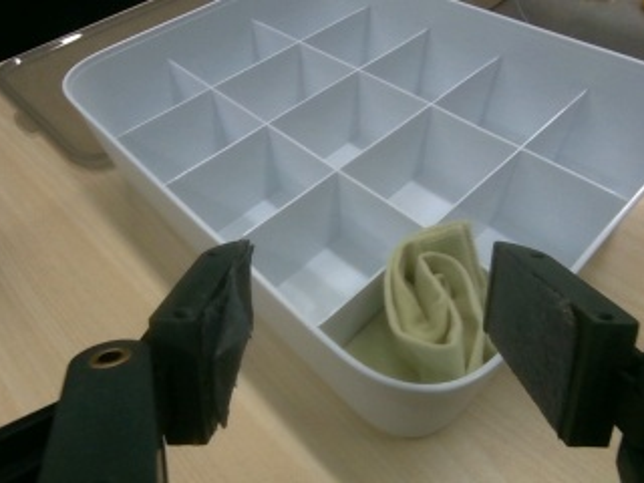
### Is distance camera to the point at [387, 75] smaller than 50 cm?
yes

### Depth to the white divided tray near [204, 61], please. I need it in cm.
From the lens, the white divided tray near [204, 61] is about 34.1 cm away.

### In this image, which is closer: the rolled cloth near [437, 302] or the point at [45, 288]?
When the rolled cloth near [437, 302] and the point at [45, 288] are compared by distance to the camera, the closer is the rolled cloth near [437, 302].

